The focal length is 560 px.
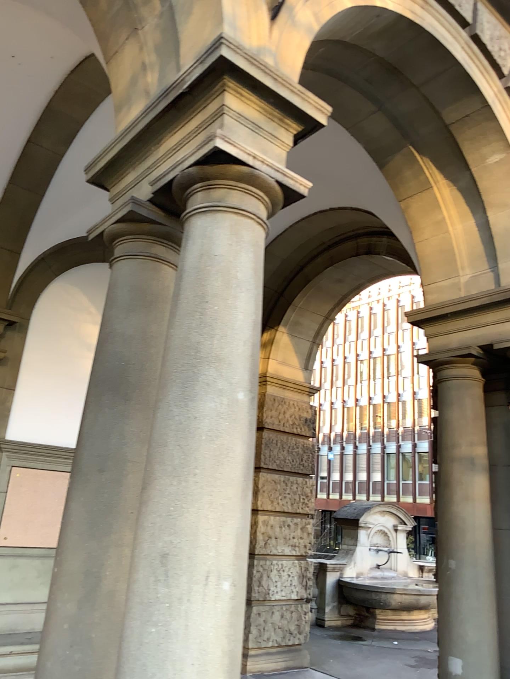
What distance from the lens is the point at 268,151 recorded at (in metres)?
2.43

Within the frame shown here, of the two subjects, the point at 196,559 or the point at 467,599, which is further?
the point at 467,599

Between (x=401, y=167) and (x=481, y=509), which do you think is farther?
(x=401, y=167)

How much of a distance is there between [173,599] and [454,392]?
3.30 meters

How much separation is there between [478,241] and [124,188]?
116 inches

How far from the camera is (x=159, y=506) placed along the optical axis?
75.5 inches

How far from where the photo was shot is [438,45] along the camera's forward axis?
149 inches

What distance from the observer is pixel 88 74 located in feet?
14.9

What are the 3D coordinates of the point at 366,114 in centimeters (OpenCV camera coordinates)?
(88, -170, 439)

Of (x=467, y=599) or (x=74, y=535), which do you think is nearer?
(x=74, y=535)

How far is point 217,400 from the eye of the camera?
2.01 metres

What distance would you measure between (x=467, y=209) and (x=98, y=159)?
3.00 metres

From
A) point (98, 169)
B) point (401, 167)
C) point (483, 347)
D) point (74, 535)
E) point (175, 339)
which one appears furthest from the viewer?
point (401, 167)

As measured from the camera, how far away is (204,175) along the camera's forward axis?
229 cm

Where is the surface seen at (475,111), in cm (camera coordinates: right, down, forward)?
(163, -163, 415)

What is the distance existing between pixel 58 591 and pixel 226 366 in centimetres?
120

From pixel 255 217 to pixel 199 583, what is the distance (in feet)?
4.59

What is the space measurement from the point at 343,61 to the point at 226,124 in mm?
2093

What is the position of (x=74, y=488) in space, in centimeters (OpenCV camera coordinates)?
(-78, 68, 244)

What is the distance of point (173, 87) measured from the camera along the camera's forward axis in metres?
2.47

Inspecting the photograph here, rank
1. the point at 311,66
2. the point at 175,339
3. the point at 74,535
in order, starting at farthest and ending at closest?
the point at 311,66 > the point at 74,535 > the point at 175,339

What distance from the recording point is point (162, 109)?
266cm

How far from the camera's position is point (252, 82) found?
7.70 ft
